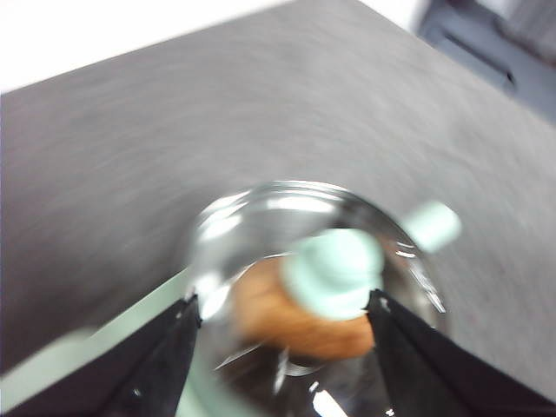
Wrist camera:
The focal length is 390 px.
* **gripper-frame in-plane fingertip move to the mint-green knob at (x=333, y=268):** 22 mm right, 22 mm down.
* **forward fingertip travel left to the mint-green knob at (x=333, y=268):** 62 mm.
